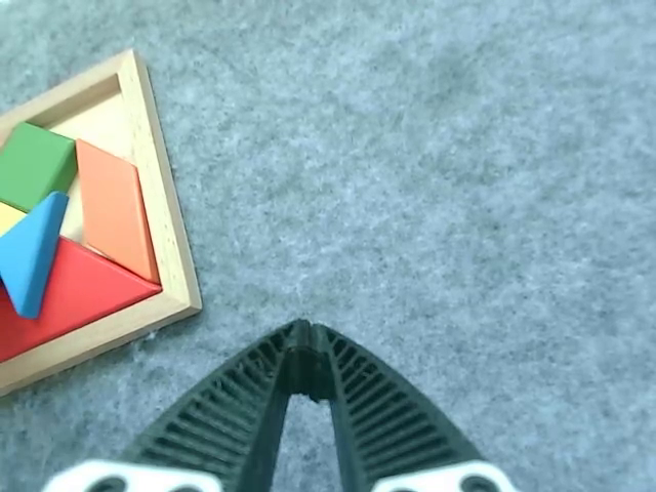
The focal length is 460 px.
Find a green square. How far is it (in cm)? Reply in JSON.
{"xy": [37, 158], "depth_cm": 19.3}
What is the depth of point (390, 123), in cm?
16.8
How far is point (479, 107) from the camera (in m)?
0.160
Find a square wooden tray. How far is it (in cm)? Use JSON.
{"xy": [104, 107], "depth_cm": 20.3}
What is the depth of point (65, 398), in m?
0.171
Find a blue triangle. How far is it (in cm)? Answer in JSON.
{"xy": [28, 246], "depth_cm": 17.2}
